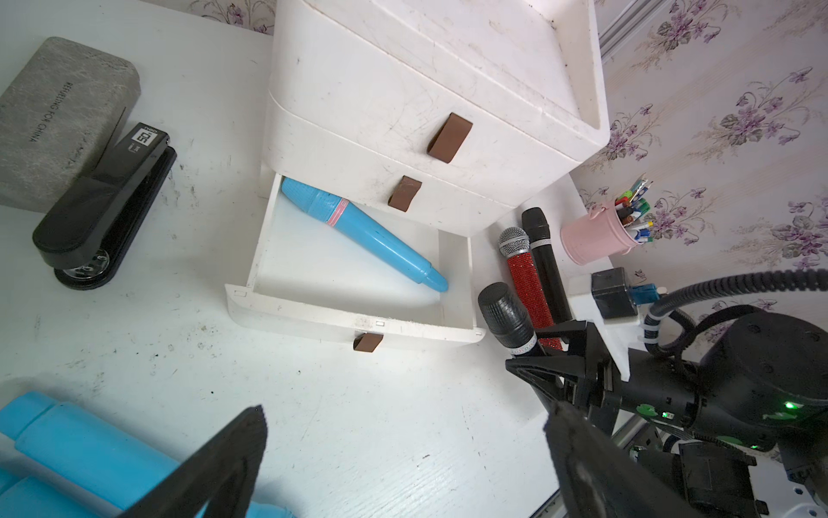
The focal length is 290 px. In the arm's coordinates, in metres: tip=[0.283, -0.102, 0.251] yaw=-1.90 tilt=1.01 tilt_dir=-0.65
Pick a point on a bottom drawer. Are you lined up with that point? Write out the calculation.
Bottom drawer: pixel (320, 290)
Spot straight below the gripper: (299, 414)
Offset right in the image ≈ 0.003 m
Offset up in the image ≈ 0.121 m
Image right, in the arm's axes = (cos(yaw), sin(yaw)) = (cos(-1.90), sin(-1.90)) = (-0.323, -0.946)
Image up, in the arm's axes = (-sin(yaw), cos(yaw)) = (0.946, -0.323)
Move = offset right × image right + offset up × image up = 0.003 × (-0.323, -0.946) + 0.121 × (0.946, -0.323) = (0.113, -0.042) m
Goal = tip + move = (0.283, -0.102) + (0.113, -0.042) = (0.396, -0.144) m
Distance to move = √(0.113² + (-0.042)²) = 0.121 m
Lined up (within 0.02 m)? 0.121 ≥ 0.02, so no
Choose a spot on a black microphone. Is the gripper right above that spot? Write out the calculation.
Black microphone: pixel (504, 311)
Spot straight below the gripper: (299, 414)
Offset right in the image ≈ 0.177 m
Offset up in the image ≈ 0.090 m
Image right, in the arm's axes = (cos(yaw), sin(yaw)) = (cos(-1.90), sin(-1.90)) = (-0.323, -0.946)
Image up, in the arm's axes = (-sin(yaw), cos(yaw)) = (0.946, -0.323)
Move = offset right × image right + offset up × image up = 0.177 × (-0.323, -0.946) + 0.090 × (0.946, -0.323) = (0.028, -0.197) m
Goal = tip + move = (0.283, -0.102) + (0.028, -0.197) = (0.311, -0.299) m
Distance to move = √(0.028² + (-0.197)²) = 0.199 m
Lined up (within 0.02 m)? 0.199 ≥ 0.02, so no
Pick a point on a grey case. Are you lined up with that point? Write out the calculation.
Grey case: pixel (67, 101)
Spot straight below the gripper: (299, 414)
Offset right in the image ≈ -0.244 m
Offset up in the image ≈ 0.234 m
Image right, in the arm's axes = (cos(yaw), sin(yaw)) = (cos(-1.90), sin(-1.90)) = (-0.323, -0.946)
Image up, in the arm's axes = (-sin(yaw), cos(yaw)) = (0.946, -0.323)
Move = offset right × image right + offset up × image up = -0.244 × (-0.323, -0.946) + 0.234 × (0.946, -0.323) = (0.300, 0.155) m
Goal = tip + move = (0.283, -0.102) + (0.300, 0.155) = (0.583, 0.053) m
Distance to move = √(0.300² + 0.155²) = 0.338 m
Lined up (within 0.02 m)? 0.338 ≥ 0.02, so no
